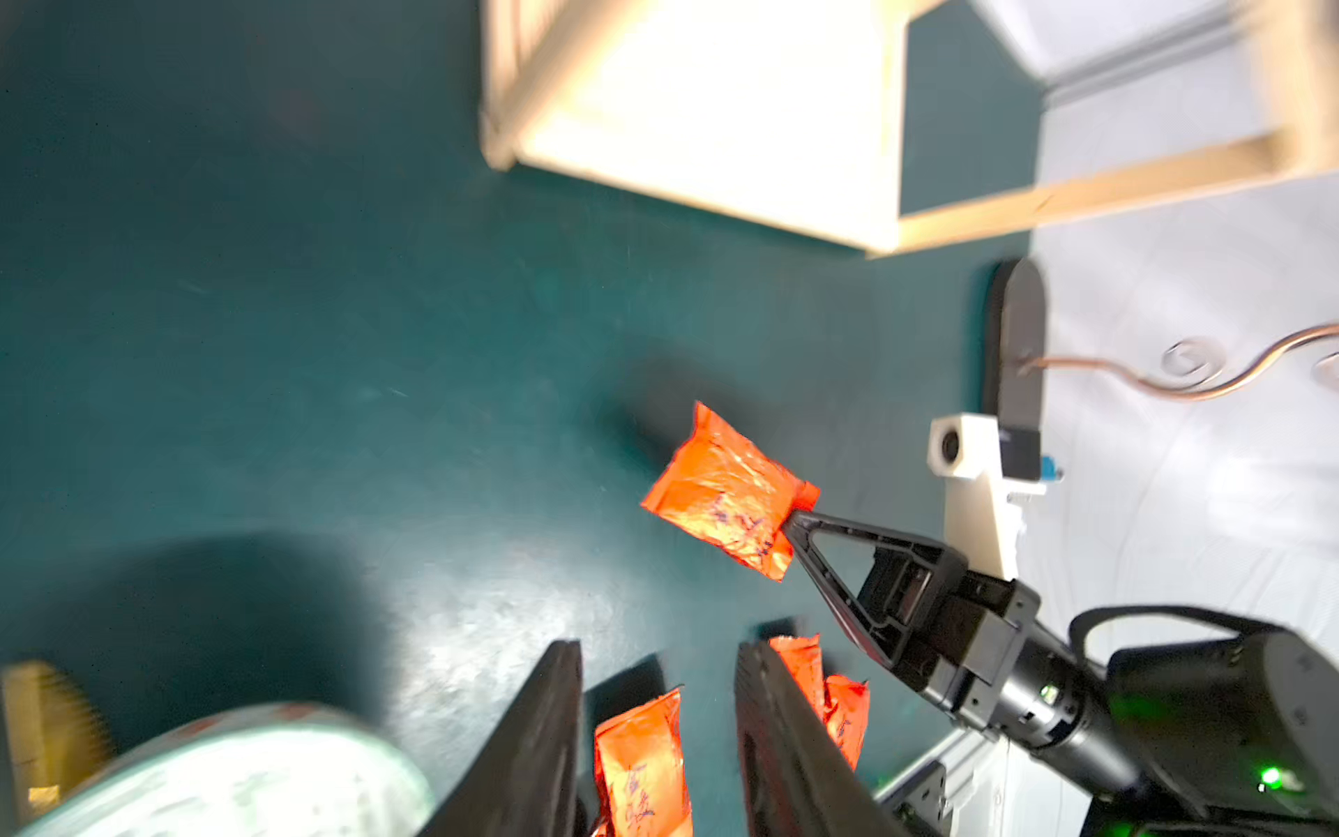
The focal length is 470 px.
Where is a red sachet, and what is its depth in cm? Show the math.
Pixel: (722, 492)
Edge pixels: (710, 542), (761, 453)
Size in pixels = √((761 - 710)² + (542 - 453)²) = 103 px
Real size ≈ 4.9 cm
Depth = focal length · real size / size in pixels = 470 · 4.9 / 103 = 22.4 cm
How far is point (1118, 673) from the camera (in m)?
0.20
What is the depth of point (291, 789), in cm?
17.0
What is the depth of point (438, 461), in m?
0.20
